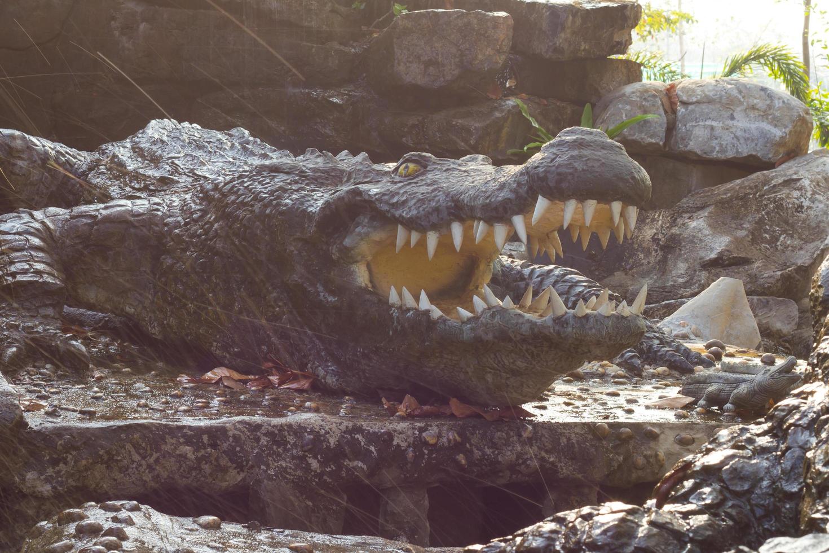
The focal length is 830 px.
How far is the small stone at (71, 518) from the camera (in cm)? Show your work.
Endpoints: (56, 521), (86, 515)
Real size ≈ 7.1 cm
Size in the image = √((86 - 56)² + (521 - 515)²) = 31 px
Depth = focal length · real size / size in the image = 830 · 7.1 / 31 = 190.1 cm
